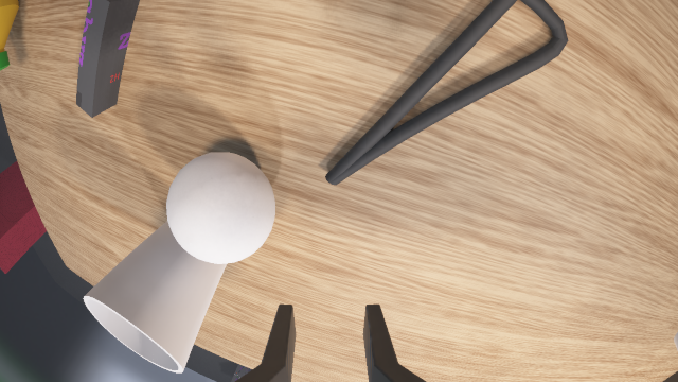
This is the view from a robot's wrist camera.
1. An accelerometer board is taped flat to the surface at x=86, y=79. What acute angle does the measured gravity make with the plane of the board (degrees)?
90
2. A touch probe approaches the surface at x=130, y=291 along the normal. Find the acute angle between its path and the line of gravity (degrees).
83
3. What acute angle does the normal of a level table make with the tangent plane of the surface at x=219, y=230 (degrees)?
54
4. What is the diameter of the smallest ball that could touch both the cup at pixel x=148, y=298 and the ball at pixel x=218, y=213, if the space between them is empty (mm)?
16
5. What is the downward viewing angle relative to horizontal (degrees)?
54
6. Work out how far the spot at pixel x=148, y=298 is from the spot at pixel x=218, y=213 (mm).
66
